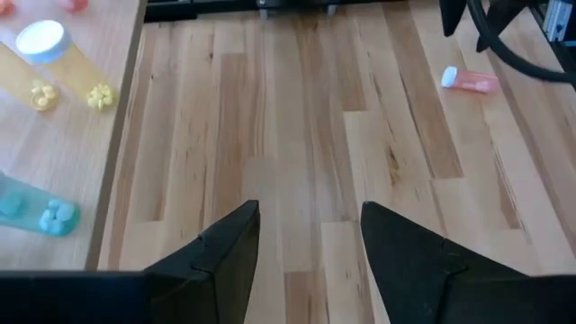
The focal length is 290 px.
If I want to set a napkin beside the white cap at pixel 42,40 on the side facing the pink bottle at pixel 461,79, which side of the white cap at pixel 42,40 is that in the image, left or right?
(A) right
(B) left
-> (A) right
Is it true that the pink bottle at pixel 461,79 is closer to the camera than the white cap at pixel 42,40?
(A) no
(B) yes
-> (A) no
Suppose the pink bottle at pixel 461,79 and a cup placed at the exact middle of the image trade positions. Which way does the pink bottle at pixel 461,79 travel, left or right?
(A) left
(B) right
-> (A) left
